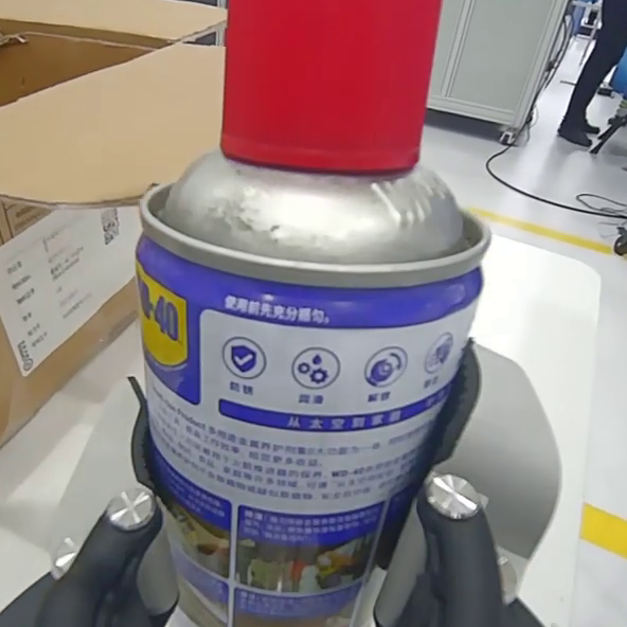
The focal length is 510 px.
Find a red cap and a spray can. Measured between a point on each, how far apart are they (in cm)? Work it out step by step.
Red cap: pixel (333, 31), depth: about 6.7 cm
Spray can: pixel (309, 272), depth: about 6.9 cm
Offset in the image plane: about 3.3 cm
Depth offset = 6.9 - 6.7 = 0.2 cm
Distance = sqrt(offset in the image plane^2 + depth offset^2) = sqrt(3.3^2 + 0.2^2) = 3.3 cm
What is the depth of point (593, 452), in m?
1.150
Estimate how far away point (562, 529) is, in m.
0.263
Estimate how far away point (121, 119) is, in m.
0.190
